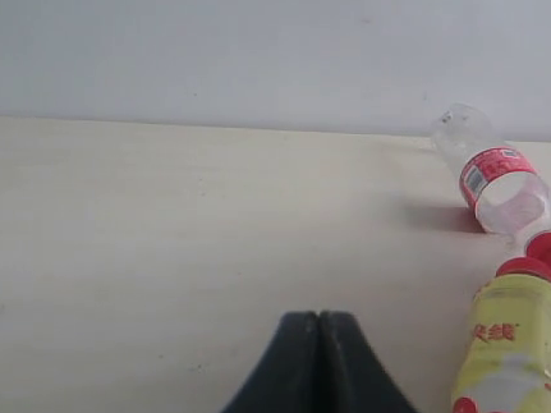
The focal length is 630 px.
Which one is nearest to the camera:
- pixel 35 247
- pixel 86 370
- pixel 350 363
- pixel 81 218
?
pixel 350 363

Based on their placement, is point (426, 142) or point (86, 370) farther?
point (426, 142)

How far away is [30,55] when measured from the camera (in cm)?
63.9

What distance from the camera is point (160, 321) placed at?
1.369 ft

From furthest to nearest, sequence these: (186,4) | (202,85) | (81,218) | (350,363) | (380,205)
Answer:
(202,85)
(186,4)
(380,205)
(81,218)
(350,363)

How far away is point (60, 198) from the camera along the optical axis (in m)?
0.540

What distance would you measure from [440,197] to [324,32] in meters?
0.209

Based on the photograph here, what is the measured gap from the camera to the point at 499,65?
67.5 centimetres

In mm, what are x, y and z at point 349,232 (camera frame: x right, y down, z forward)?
(62, 21, 523)

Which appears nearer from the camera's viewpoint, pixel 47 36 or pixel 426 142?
pixel 47 36

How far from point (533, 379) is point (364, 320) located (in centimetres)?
13.9

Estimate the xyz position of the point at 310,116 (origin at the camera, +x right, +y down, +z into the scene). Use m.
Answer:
(0.038, -0.099, 0.694)

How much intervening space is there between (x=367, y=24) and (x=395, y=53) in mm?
45

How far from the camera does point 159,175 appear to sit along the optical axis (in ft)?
1.913

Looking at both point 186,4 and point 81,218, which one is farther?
point 186,4

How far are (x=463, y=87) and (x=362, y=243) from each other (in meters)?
0.278

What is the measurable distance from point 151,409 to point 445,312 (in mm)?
209

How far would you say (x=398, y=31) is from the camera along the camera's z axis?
0.646m

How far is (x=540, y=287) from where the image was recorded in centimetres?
37.0

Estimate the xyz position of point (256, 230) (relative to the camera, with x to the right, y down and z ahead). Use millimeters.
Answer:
(-15, 20, 514)

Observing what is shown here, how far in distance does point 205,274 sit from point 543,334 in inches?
9.23

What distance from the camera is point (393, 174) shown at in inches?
24.28

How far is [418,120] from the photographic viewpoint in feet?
2.316
